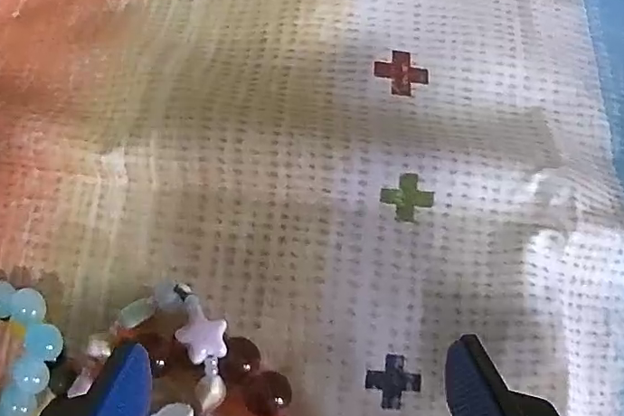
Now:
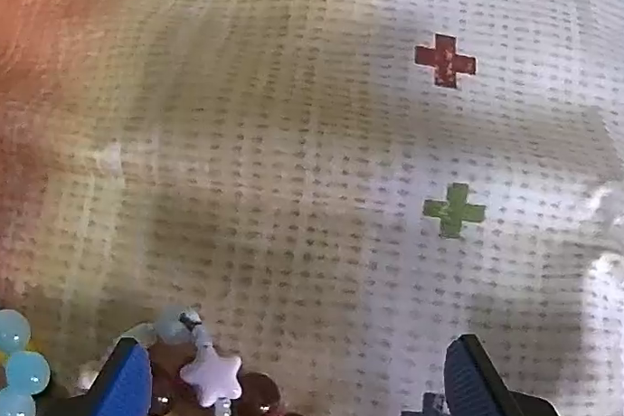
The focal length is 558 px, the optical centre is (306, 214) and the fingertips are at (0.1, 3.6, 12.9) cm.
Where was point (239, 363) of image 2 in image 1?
[225, 325]
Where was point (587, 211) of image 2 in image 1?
[526, 194]
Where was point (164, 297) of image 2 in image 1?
[161, 276]
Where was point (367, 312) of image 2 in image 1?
[334, 285]
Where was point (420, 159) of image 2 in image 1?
[376, 154]
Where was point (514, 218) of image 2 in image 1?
[460, 202]
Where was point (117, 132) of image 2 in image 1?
[121, 138]
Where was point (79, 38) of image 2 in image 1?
[87, 61]
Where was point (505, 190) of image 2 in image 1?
[451, 178]
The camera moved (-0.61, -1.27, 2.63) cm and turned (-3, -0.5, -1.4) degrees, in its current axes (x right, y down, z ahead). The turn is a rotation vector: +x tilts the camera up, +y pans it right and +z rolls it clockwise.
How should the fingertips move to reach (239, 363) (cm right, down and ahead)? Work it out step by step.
In image 1: (225, 325)
Lens distortion: small
With the camera's turn undone = (225, 325) rotated by (3, 0.5, 1.4) degrees = (228, 293)
Parallax in y = 293 − 363 = -70 px
Pixels from centre = 293 − 214 = 79 px
Depth = (focal length × move down − pixels from centre × move ahead) / parallax = (558 × (-1.27) − 79 × 2.63) / (-70) = (-708.66 − 207.77) / (-70) = -916.43 / (-70) = 13.1 cm
Right of the camera = (x − centre x) × depth / focal length = (239 − 306) × 13.1 / 558 = -1.6 cm
Down from the camera = (y − centre y) × depth / focal length = (363 − 214) × 13.1 / 558 = 3.5 cm
Offset = (right, down, depth) − fingertips = (-1.6, 3.5, 13.1) − (0.1, 3.6, 12.9) = (-1.7, -0.1, 0.2) cm
Between the fingers? yes
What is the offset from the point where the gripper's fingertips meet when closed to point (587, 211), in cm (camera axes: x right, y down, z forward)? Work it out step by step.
In image 1: (526, 194)
Lens distortion: too large to triangulate
Estimated depth ≈ 14.3 cm
Right of the camera ≈ 7.9 cm
Down from the camera ≈ -0.1 cm
Offset = (right, down, depth) − fingertips = (7.9, -0.1, 14.3) − (0.1, 3.6, 12.9) = (7.8, -3.7, 1.4) cm
Between the fingers? no
